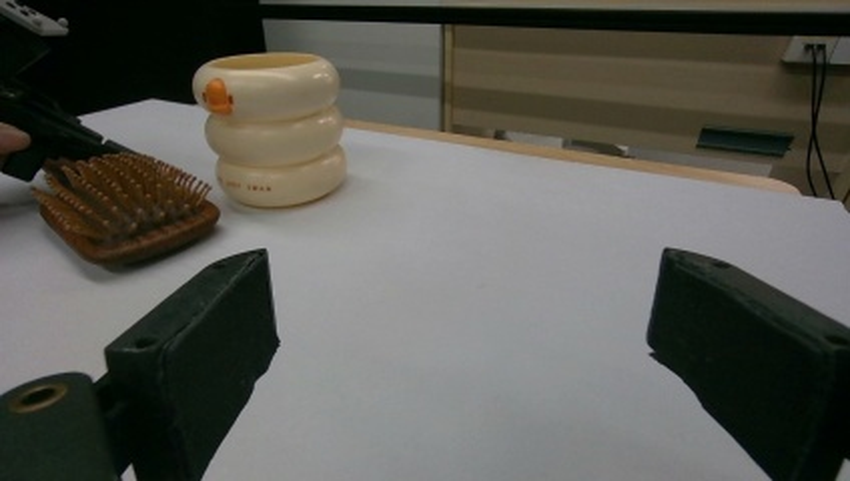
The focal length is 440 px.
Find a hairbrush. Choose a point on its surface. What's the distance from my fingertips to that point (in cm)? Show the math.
Where the fingertips would meet: at (458, 265), depth ≈ 11.2 cm
Hairbrush: at (129, 209), depth ≈ 26.1 cm
Forward = object depth - fingertip depth = 26.1 - 11.2 = 14.9 cm
Right of the fingertips ≈ -18.7 cm
Down from the fingertips ≈ -2.5 cm
Distance = sqrt(forward^2 + right^2 + down^2) = sqrt(14.9^2 + (-18.7)^2 + (-2.5)^2) = 24.0 cm
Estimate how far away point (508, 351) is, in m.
0.202
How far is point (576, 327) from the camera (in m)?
0.216
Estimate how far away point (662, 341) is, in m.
0.095
